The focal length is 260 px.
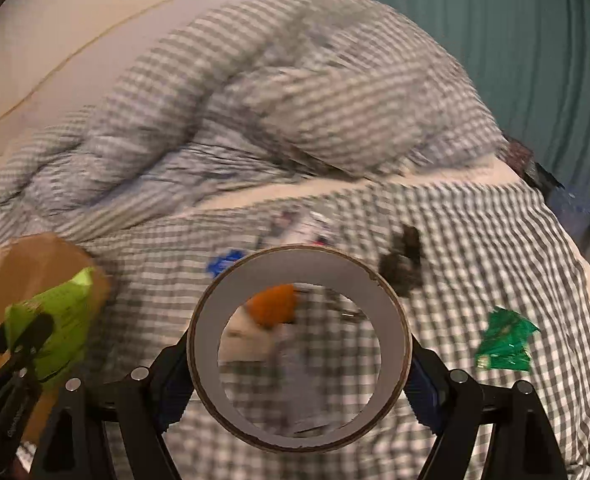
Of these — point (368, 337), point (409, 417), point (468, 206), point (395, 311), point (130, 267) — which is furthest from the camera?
point (130, 267)

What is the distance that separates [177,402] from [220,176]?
0.45m

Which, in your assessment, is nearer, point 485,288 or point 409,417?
point 409,417

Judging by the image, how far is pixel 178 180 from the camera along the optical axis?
44.4 cm

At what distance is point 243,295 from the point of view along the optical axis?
11.4 cm

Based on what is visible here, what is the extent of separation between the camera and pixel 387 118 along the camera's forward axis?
342 millimetres

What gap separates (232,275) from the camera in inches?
4.05

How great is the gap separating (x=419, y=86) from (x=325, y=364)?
0.43 m

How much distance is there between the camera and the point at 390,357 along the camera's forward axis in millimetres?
86

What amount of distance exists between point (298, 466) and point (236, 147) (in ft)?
1.54

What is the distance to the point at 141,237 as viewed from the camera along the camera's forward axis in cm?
42.4

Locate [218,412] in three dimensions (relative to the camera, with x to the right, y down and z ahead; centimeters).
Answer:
(-2.4, 5.3, 6.5)

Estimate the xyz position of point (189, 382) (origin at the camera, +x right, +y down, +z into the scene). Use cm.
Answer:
(-3.8, 5.0, 7.6)

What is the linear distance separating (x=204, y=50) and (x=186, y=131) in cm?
14.5

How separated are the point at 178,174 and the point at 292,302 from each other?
333mm

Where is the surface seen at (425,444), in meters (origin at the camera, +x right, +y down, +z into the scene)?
(0.121, 0.188, 0.159)

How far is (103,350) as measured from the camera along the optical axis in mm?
274

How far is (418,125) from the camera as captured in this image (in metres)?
0.36

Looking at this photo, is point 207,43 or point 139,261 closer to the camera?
point 207,43

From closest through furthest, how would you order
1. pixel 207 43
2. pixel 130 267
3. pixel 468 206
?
pixel 207 43
pixel 468 206
pixel 130 267

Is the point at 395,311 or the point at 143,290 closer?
the point at 395,311

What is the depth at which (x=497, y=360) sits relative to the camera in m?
0.18
